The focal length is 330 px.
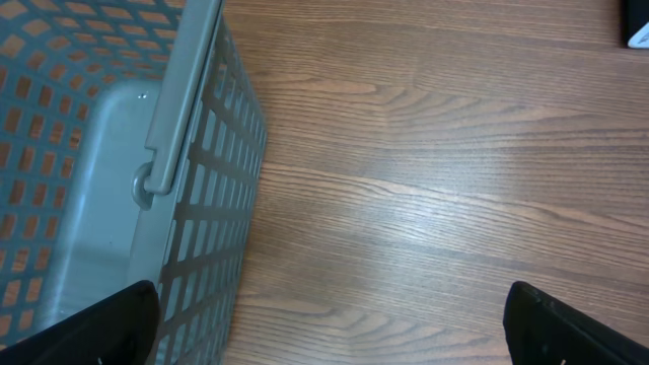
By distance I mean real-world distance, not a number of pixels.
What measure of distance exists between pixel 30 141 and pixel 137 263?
32.1cm

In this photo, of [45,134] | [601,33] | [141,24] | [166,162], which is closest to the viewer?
[166,162]

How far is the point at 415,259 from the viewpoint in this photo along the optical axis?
395 millimetres

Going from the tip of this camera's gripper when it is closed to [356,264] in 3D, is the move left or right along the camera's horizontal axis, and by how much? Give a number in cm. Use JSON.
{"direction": "right", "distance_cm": 3.7}

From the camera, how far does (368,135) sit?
0.420 metres

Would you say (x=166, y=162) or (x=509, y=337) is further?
(x=166, y=162)

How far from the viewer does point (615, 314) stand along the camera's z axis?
37.0 cm

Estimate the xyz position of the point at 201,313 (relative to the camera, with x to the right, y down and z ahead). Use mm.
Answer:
(-98, 102, 257)

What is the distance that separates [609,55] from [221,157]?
1.586 ft

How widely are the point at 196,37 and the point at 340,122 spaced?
0.279 meters

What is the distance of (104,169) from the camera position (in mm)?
437

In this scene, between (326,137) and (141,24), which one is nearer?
(141,24)

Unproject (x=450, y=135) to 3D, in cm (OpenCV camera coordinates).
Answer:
(15.5, -6.0, 41.1)

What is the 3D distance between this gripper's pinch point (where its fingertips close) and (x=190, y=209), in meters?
0.134

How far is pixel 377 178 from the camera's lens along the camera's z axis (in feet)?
1.349

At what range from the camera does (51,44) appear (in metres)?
0.337

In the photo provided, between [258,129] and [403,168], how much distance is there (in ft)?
0.597

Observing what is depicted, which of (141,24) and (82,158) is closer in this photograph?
(141,24)

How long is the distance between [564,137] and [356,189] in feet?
0.860

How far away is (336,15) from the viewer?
1.460 ft

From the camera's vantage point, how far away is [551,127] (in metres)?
0.402

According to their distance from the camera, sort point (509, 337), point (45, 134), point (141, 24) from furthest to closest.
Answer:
point (45, 134) > point (141, 24) > point (509, 337)

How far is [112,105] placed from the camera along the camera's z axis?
448mm

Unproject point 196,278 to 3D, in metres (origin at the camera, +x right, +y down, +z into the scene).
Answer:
(-0.092, 0.067, 0.232)

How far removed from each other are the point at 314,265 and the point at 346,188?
0.102m

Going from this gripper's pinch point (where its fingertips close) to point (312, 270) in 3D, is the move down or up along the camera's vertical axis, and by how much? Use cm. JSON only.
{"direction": "down", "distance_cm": 7.2}

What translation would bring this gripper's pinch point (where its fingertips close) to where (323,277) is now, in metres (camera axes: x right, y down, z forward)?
(-0.002, 0.080, 0.306)
